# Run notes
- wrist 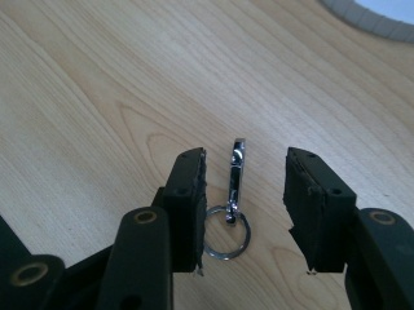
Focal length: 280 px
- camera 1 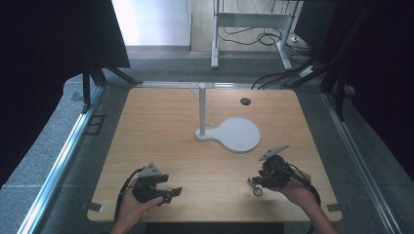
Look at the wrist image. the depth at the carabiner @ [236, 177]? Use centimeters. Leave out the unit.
15.2
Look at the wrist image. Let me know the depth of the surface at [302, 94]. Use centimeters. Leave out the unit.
17.0
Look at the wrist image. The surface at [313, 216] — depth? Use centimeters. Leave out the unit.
7.6
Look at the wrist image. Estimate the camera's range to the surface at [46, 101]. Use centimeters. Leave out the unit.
19.1
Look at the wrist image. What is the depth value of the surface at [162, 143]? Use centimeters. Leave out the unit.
17.5
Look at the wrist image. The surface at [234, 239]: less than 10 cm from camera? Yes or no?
no
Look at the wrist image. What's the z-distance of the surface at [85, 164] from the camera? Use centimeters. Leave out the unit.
17.9
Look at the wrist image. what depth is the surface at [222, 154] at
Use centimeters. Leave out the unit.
16.9
